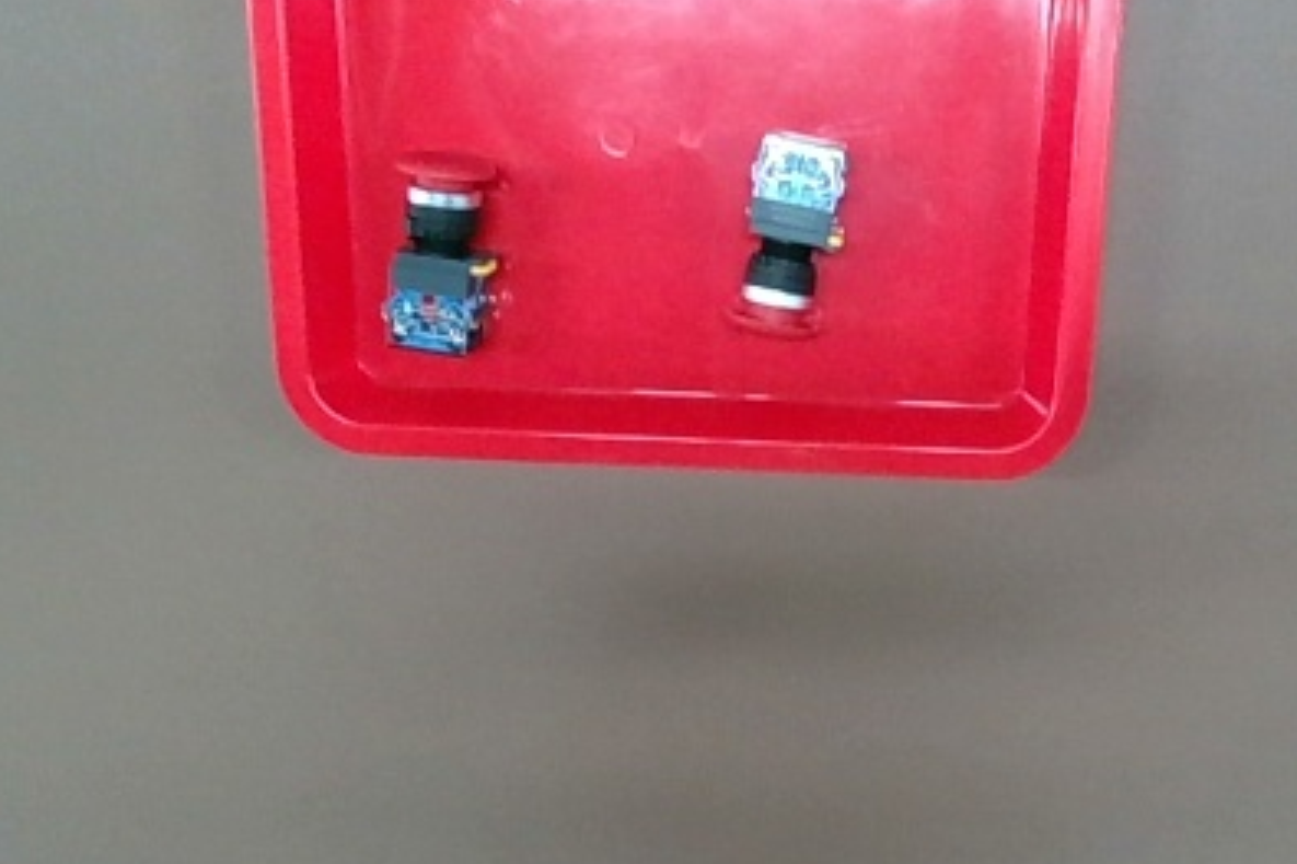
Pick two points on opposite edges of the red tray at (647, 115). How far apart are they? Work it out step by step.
Actual span: about 32.9 cm
Opposite edges: (261, 103), (1108, 131)
Apparent span = sqrt((1108 - 261)^2 + (131 - 103)^2) = 847 px
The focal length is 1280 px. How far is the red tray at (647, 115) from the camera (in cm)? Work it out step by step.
Distance from the camera = focal length * actual span / apparent span = 1280 * 32.9 / 847 = 49.7 cm
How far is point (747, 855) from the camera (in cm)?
60.9
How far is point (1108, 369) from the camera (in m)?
0.545
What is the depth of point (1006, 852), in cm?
60.7
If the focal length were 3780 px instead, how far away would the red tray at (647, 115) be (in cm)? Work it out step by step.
Distance from the camera = focal length * actual span / apparent span = 3780 * 32.9 / 847 = 146.8 cm
